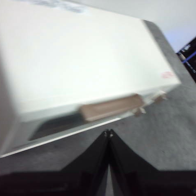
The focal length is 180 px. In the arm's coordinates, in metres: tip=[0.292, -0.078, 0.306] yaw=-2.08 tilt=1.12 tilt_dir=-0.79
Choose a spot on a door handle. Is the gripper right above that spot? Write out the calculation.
Door handle: at (110, 108)
Spot straight below the gripper: (64, 179)
Gap right in the image ~ 0.058 m
Gap up in the image ~ 0.111 m
Image right, in the arm's axes = (cos(yaw), sin(yaw)) = (cos(-2.08), sin(-2.08)) = (-0.487, -0.873)
Image up, in the arm's axes = (-sin(yaw), cos(yaw)) = (0.873, -0.487)
Move = gap right * image right + gap up * image up = 0.058 * (-0.487, -0.873) + 0.111 * (0.873, -0.487) = (0.069, -0.105) m
New position = tip + move = (0.292, -0.078) + (0.069, -0.105) = (0.361, -0.183) m
Length of the move = sqrt(0.069**2 + (-0.105)**2) = 0.126 m
Lined up (within 0.02 m)? 0.126 >= 0.02, so no
